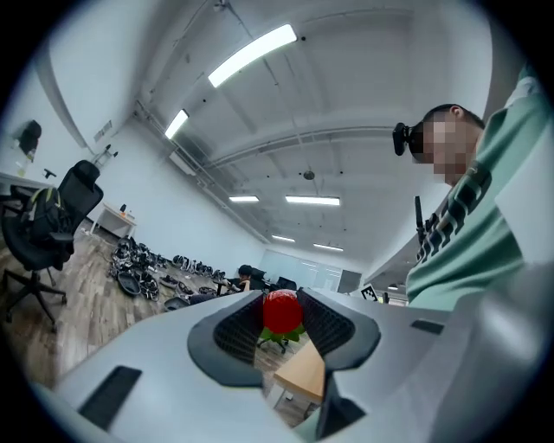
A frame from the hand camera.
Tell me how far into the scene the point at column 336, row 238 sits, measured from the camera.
5.90 metres

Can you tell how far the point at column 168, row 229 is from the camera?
3.55 metres

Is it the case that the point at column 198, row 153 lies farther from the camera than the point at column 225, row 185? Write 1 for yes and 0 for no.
0

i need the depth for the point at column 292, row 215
5.78 metres

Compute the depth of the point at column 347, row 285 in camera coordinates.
5.14 metres

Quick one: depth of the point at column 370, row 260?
5.08 metres

